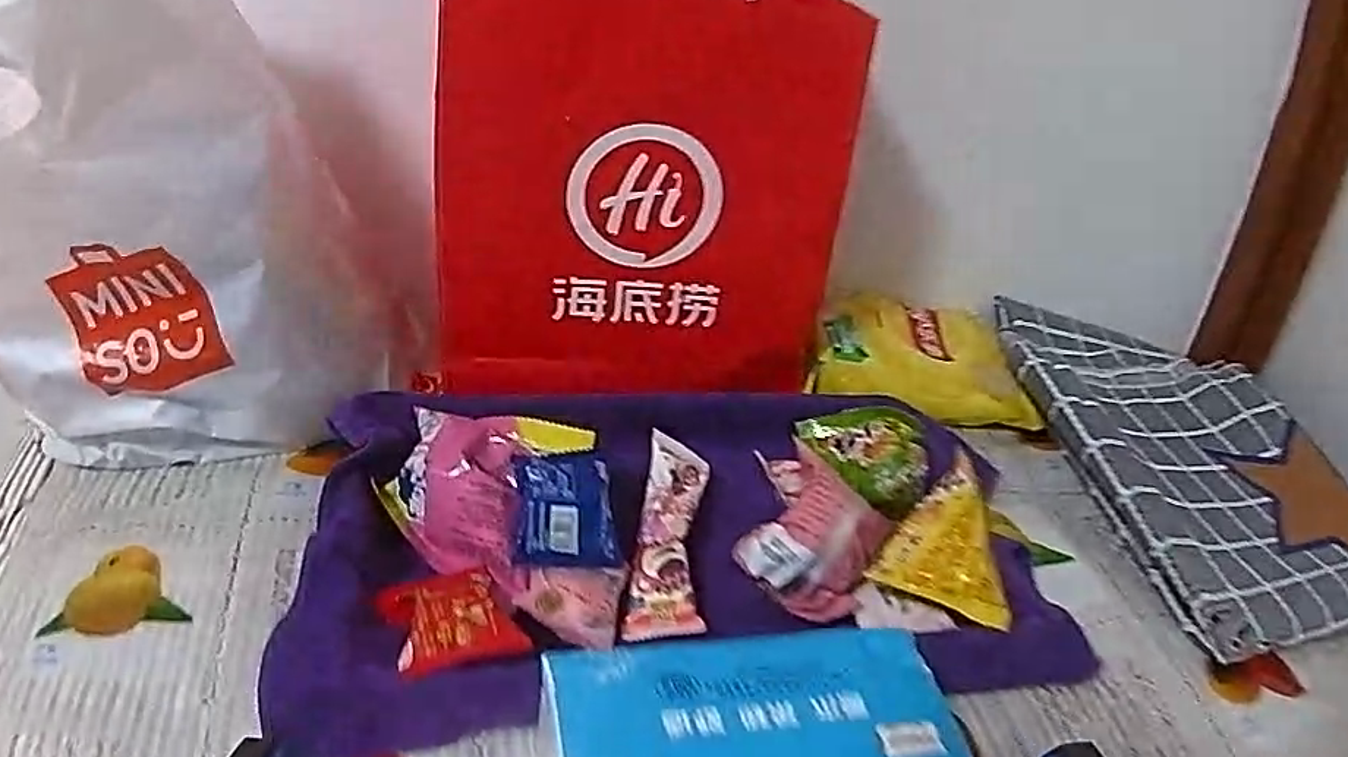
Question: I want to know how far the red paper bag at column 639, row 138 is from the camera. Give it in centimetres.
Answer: about 44.9 centimetres

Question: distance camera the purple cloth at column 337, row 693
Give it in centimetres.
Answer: about 33.8 centimetres

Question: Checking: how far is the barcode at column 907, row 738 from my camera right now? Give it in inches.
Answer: about 12.7 inches

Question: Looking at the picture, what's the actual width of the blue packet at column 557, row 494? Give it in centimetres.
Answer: about 4.4 centimetres

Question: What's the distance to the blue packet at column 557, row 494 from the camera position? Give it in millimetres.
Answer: about 419 millimetres

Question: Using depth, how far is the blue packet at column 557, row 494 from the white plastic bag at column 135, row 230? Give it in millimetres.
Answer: about 248 millimetres

